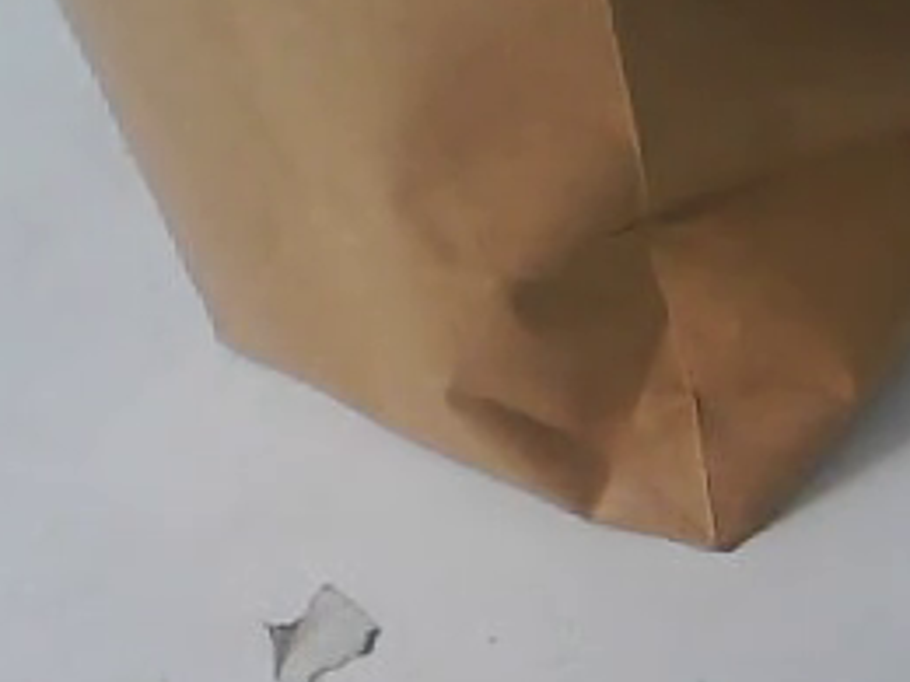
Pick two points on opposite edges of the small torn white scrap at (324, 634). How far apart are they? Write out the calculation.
Physical span ≈ 1.9 cm
Edges: (276, 673), (358, 608)
Span in pixels = √((358 - 276)² + (673 - 608)²) = 105 px
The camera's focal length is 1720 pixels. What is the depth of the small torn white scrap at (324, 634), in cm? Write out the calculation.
Depth = focal length · physical span / span in pixels = 1720 · 1.9 / 105 = 31.1 cm
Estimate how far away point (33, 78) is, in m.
0.509
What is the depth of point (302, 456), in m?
0.360
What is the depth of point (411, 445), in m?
0.354
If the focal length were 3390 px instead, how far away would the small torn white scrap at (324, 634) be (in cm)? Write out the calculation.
Depth = focal length · physical span / span in pixels = 3390 · 1.9 / 105 = 61.3 cm
